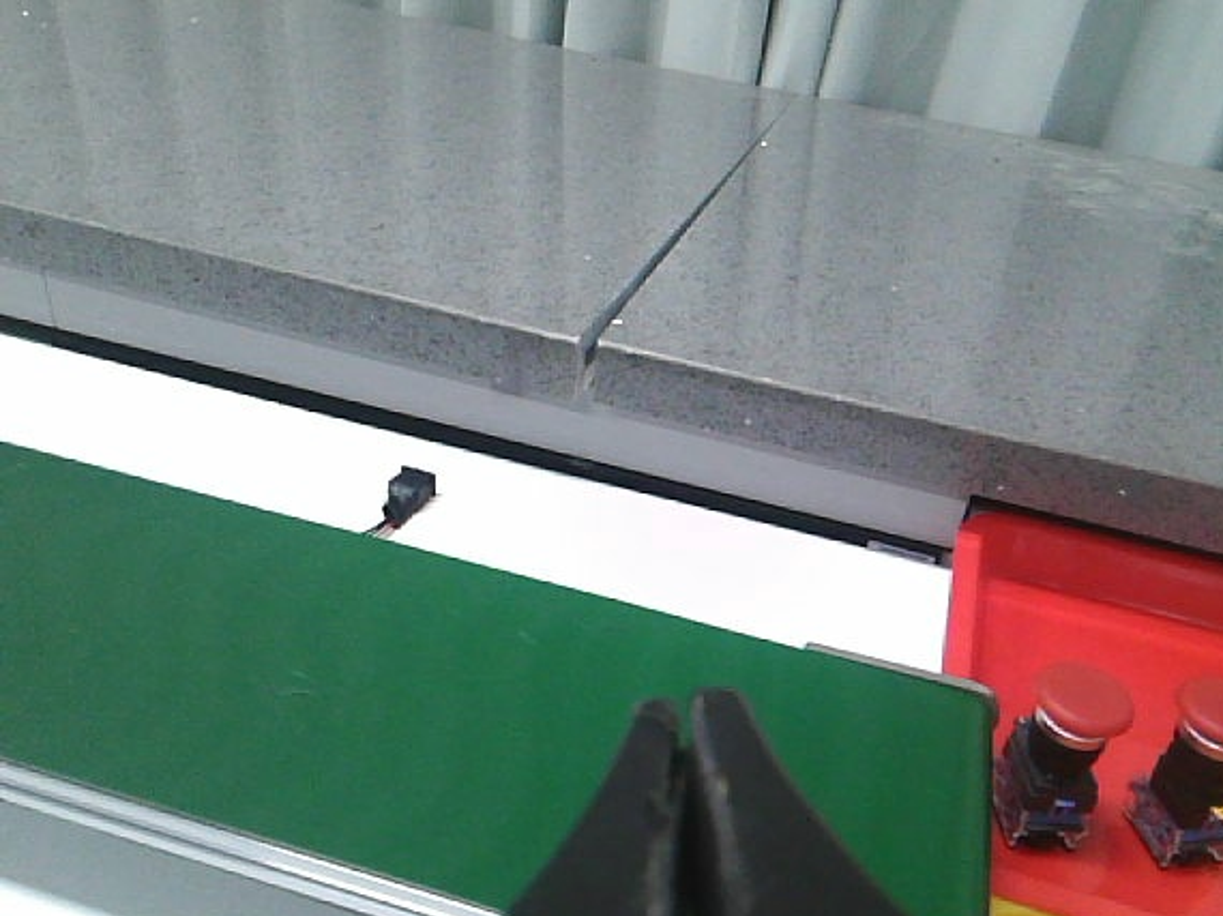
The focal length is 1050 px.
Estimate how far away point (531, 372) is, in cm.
59.8
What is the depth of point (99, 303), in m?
0.672
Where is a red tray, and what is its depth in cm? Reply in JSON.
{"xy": [1045, 591], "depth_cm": 58.9}
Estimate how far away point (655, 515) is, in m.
0.615
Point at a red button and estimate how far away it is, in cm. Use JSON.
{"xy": [1084, 702], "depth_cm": 40.8}
